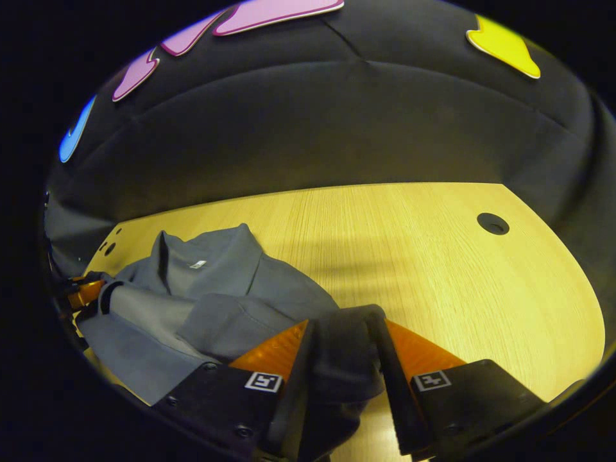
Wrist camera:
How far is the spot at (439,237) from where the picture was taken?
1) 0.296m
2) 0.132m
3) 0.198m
3) 0.198m
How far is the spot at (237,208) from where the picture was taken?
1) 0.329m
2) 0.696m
1) 0.329m
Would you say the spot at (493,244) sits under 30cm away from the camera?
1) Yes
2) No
1) Yes
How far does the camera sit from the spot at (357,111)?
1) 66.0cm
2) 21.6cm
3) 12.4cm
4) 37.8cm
2) 21.6cm
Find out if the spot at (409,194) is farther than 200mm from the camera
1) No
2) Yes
2) Yes
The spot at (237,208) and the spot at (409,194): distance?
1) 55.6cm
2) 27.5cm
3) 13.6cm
2) 27.5cm
